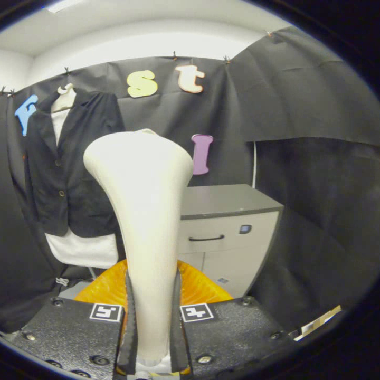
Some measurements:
At what distance from the camera does the white shirt at pixel (85, 248) appear? Reply in plain English. About 551 mm from the camera.
Guess how far the grey cabinet at pixel (230, 237) is from the lens. Reply in plain English. Maybe 525 mm.
What depth would a depth sensor at the camera report for the cream-white garment steamer at pixel (144, 211)? Reply in plain English. I'd say 111 mm.
Tell me if the black jacket at pixel (66, 169) is beyond 220 mm from the camera. (Y/N) Y
Which is closer to the camera if you compare the surface at (213, 122) and the surface at (130, 280)? Reply in plain English. Should be the surface at (130, 280).
Give me the range from the camera to the surface at (48, 227). Reply in plain English. The camera is 493 mm from the surface at (48, 227).
